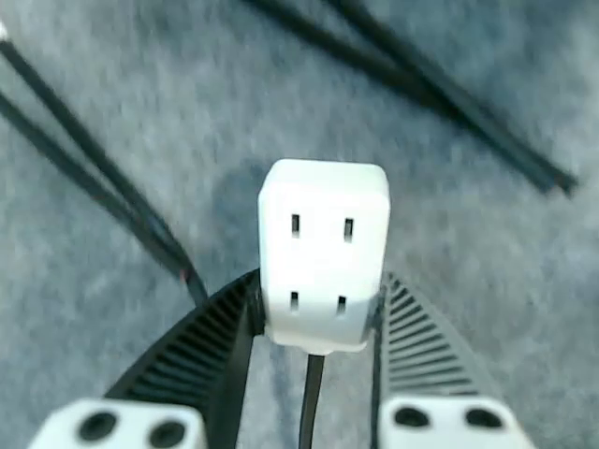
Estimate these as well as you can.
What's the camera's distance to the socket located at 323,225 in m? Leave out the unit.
0.108
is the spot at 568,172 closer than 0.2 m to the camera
Yes
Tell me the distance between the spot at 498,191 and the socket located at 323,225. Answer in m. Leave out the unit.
0.071
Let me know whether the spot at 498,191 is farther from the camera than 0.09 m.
Yes
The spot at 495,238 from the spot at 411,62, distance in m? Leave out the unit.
0.067
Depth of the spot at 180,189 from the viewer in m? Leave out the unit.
0.179
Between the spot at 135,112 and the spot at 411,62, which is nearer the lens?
spot at 411,62
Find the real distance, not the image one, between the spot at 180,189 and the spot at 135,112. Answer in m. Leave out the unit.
0.036
